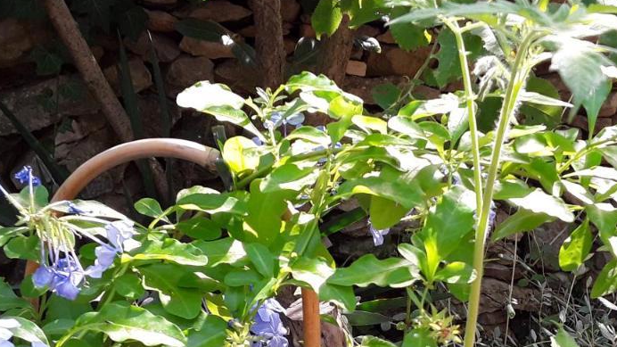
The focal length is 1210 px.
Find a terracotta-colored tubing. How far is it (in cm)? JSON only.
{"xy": [131, 154], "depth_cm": 94.8}
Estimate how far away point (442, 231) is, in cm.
85.4
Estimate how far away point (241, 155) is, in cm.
94.8
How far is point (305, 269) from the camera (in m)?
0.862
